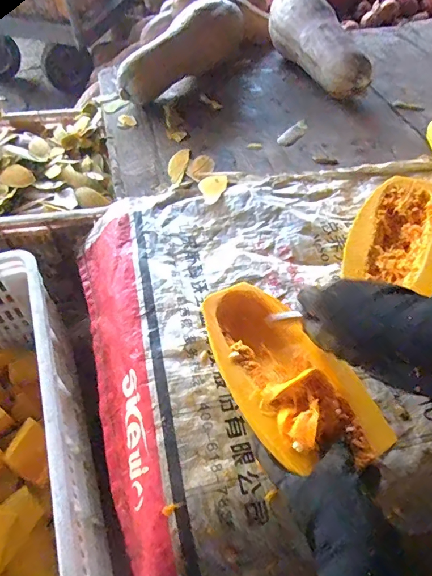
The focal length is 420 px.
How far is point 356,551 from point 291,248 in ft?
1.170

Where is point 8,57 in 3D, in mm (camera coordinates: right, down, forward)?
(-847, -939, 1680)

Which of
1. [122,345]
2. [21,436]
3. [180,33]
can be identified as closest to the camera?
[122,345]

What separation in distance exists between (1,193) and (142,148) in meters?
0.267

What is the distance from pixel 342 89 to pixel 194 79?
30.5 centimetres

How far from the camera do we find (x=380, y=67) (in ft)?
3.170

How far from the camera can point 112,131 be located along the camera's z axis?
2.655 ft

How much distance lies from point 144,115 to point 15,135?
27.8 centimetres

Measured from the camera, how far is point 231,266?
56.4 centimetres

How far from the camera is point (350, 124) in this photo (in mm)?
783

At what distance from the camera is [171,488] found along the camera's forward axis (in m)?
0.407

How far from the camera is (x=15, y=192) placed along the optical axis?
758 millimetres

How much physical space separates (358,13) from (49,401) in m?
1.973

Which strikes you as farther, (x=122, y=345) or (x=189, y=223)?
(x=189, y=223)

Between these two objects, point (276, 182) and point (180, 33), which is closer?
point (276, 182)

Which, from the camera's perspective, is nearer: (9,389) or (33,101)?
(9,389)

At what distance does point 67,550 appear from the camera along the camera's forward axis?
1.340 ft

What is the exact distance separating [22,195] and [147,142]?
25.3cm

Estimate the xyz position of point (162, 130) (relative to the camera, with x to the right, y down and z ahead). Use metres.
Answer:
(-0.102, -0.299, 0.792)

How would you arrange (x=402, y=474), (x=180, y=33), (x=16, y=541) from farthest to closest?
(x=180, y=33)
(x=16, y=541)
(x=402, y=474)

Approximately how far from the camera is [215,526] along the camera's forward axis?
39.6cm

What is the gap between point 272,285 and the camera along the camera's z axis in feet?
1.798

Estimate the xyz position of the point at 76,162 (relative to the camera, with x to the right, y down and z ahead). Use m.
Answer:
(-0.275, -0.247, 0.822)
